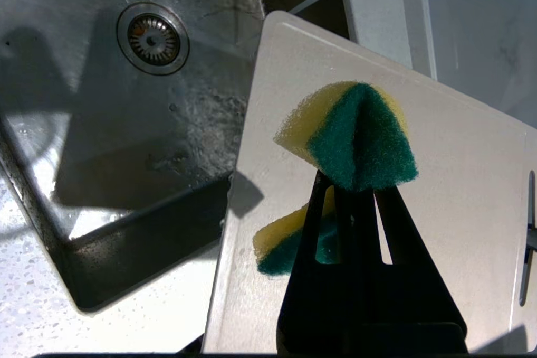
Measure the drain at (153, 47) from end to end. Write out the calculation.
Actual size ≈ 11.5 cm
Endpoints: (153, 3), (153, 74)
Apparent size = 74 − 3 = 71 px
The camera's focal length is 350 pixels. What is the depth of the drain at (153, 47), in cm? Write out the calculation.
Distance from the camera = focal length × actual size ÷ apparent size = 350 × 11.5 ÷ 71 = 56.7 cm
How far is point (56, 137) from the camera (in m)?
0.49
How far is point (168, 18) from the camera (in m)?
0.58
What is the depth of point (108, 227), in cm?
53.3
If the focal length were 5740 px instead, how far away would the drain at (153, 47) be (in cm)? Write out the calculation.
Distance from the camera = focal length × actual size ÷ apparent size = 5740 × 11.5 ÷ 71 = 929.7 cm
